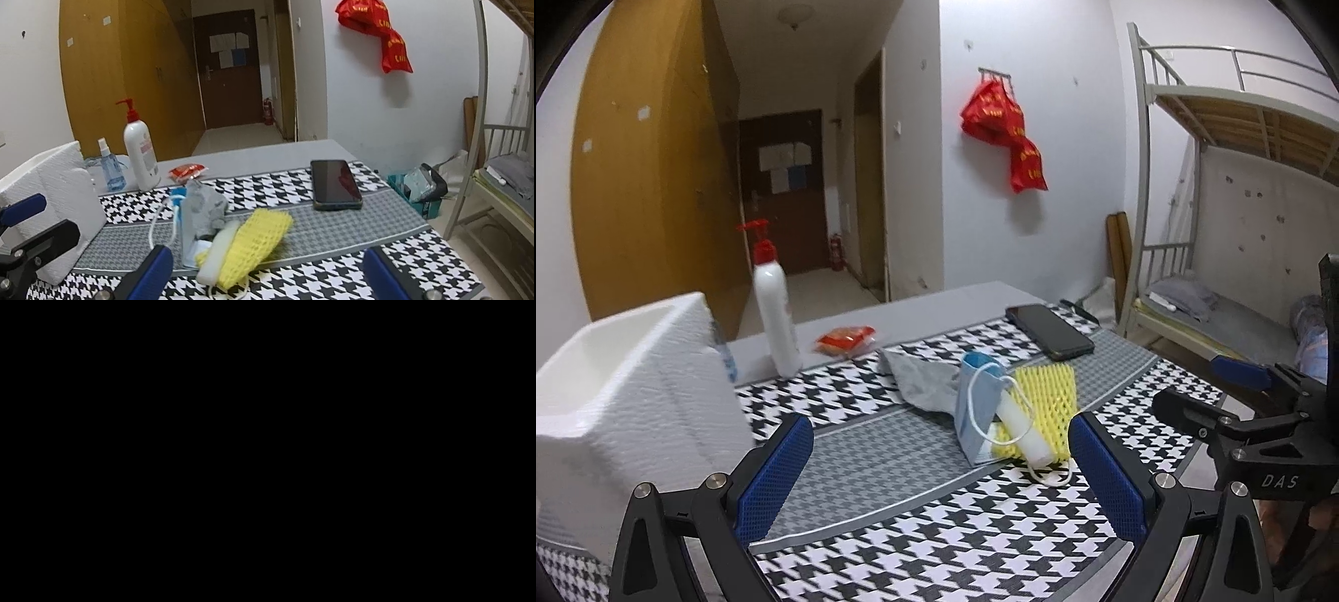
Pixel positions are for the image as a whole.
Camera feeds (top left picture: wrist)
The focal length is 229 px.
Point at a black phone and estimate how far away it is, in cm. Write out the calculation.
Pixel: (334, 184)
Opposite edges: (311, 186), (356, 183)
Size in the image = sqrt((356 - 311)^2 + (186 - 183)^2) = 45 px
Real size ≈ 7.9 cm
Depth = focal length * real size / size in the image = 229 * 7.9 / 45 = 40.2 cm
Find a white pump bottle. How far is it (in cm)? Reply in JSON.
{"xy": [139, 155], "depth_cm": 40.8}
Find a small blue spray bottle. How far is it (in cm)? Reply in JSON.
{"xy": [110, 170], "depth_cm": 44.7}
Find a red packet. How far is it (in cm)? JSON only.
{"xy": [186, 170], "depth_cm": 45.6}
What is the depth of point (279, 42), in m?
2.41
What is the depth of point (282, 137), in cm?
311.3
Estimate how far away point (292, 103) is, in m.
2.75
